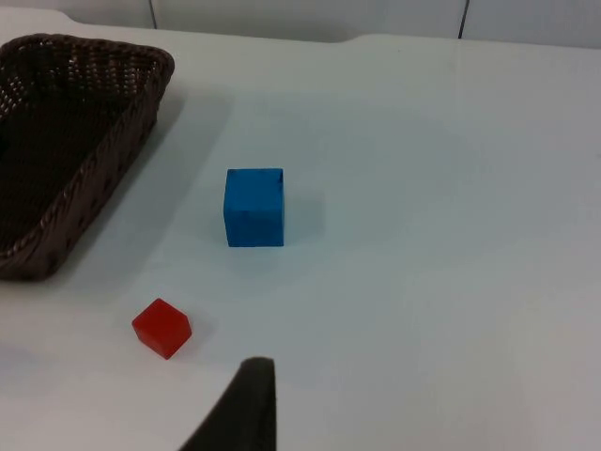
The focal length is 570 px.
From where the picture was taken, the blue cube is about 18.5 inches away.
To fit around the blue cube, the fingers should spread 1.9 inches.
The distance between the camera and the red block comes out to 16.7 inches.
